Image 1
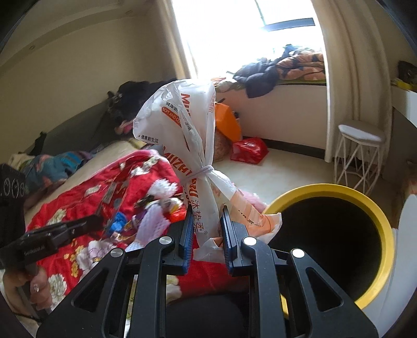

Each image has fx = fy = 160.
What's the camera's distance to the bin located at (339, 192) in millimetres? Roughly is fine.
240 mm.

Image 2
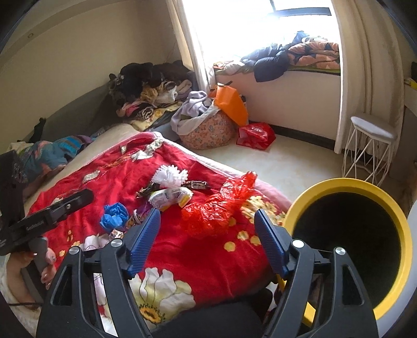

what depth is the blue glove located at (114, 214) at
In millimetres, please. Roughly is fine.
292 mm.

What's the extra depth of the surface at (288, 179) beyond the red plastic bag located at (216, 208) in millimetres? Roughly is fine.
754 mm.

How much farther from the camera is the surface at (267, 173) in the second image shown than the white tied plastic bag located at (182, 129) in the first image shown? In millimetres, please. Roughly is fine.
971 mm.

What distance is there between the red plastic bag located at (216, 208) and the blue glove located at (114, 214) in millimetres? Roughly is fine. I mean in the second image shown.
225 mm.

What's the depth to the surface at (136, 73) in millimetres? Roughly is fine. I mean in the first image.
2048 mm.

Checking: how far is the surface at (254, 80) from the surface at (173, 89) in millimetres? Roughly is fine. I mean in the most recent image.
846 mm.

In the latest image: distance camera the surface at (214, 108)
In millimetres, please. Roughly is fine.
1343 mm.

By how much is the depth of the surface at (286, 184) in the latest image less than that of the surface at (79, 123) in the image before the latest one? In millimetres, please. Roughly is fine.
637 mm.

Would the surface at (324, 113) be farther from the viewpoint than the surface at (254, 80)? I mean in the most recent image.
No.

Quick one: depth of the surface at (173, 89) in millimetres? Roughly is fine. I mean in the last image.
1551 mm.

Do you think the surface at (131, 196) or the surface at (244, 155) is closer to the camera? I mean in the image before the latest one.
The surface at (131, 196).

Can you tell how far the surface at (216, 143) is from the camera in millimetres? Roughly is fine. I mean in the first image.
1526 mm.

